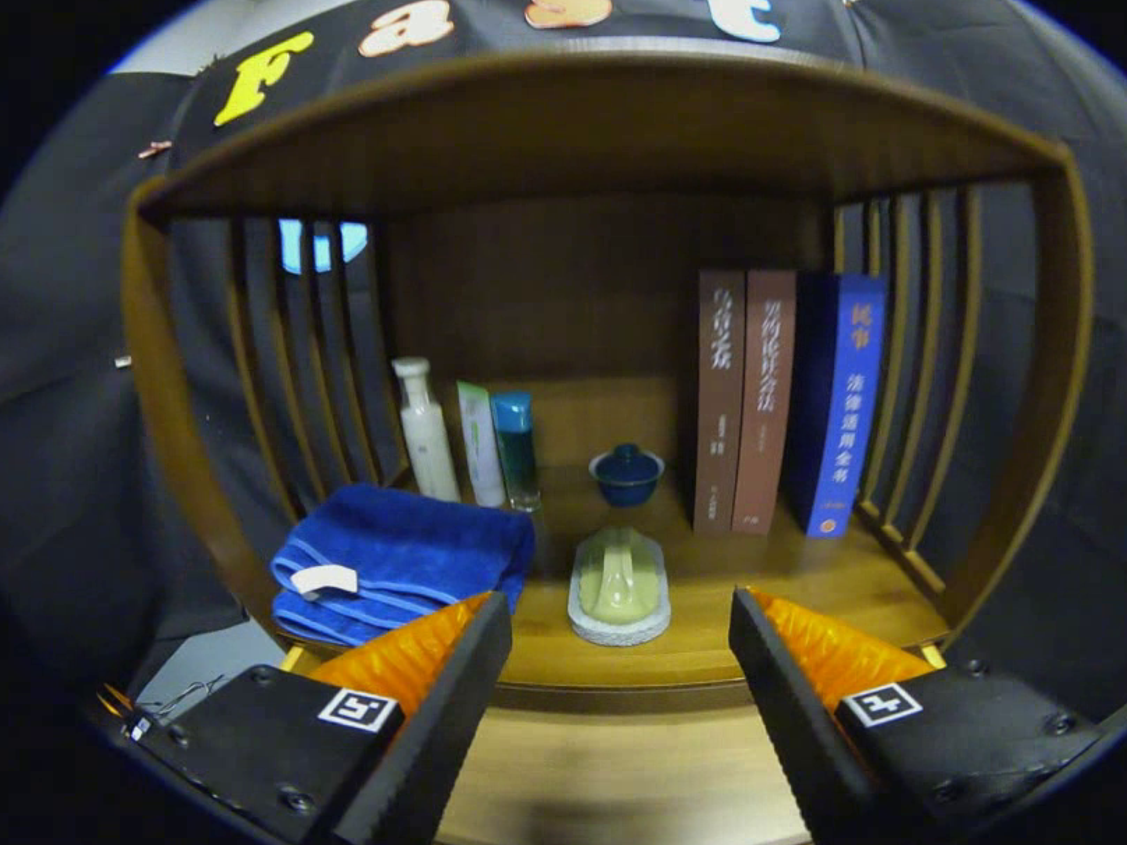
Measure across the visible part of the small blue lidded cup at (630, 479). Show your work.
Actual span ≈ 7.2 cm
Opposite edges: (592, 460), (654, 491)
Span in pixels = √((654 − 592)² + (491 − 460)²) = 69 px
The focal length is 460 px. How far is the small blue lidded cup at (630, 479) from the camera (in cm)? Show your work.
Distance = focal length × actual span / span in pixels = 460 × 7.2 / 69 = 48.0 cm
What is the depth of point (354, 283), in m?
0.435
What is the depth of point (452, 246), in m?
0.463
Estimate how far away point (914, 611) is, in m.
0.269
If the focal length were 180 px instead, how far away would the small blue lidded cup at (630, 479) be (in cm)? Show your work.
Distance = focal length × actual span / span in pixels = 180 × 7.2 / 69 = 18.8 cm
